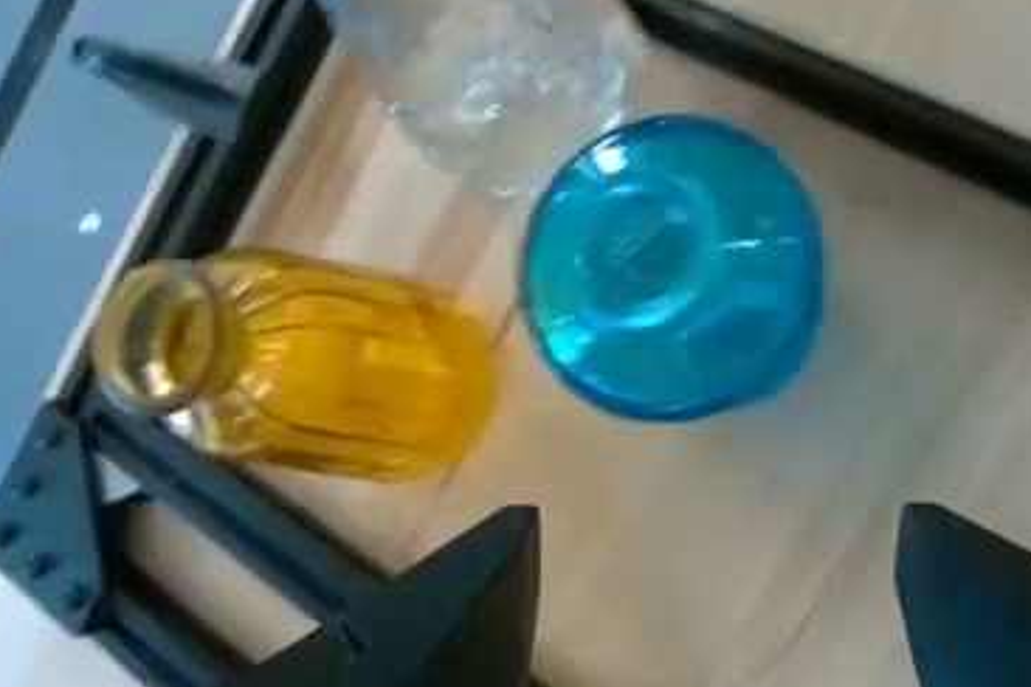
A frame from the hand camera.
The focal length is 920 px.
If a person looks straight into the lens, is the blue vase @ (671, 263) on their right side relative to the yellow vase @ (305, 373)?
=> no
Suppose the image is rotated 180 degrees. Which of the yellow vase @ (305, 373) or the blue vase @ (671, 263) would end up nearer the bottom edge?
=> the blue vase
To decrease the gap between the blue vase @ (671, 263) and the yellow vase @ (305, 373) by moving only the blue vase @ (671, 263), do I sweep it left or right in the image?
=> left
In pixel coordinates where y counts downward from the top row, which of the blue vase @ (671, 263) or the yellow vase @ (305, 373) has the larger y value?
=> the yellow vase
